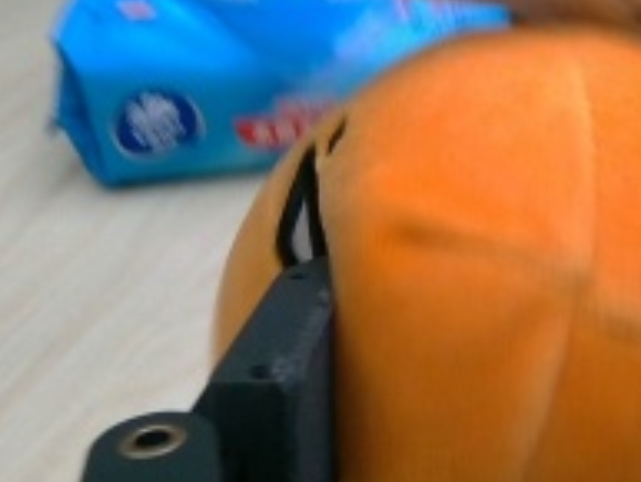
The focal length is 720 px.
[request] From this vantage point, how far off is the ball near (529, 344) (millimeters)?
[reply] 74 mm
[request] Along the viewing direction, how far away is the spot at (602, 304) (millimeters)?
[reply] 74 mm
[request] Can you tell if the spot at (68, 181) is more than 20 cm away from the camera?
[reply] yes
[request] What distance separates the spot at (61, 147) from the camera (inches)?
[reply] 14.7 in
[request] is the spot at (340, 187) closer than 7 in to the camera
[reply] yes
